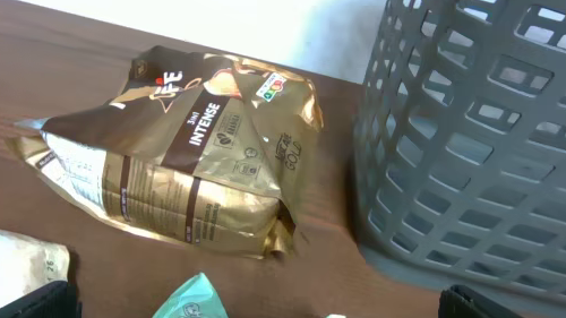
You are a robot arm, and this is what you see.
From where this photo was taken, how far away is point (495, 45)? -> approximately 184 mm
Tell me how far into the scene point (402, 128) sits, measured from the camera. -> approximately 251 mm
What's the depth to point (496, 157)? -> approximately 212 mm
